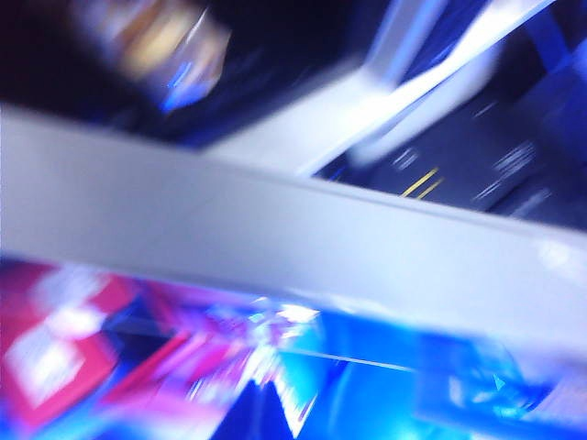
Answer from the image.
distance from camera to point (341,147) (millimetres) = 426
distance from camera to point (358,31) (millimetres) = 350
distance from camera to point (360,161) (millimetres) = 743
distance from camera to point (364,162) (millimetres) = 738
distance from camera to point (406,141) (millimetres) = 728
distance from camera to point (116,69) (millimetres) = 317
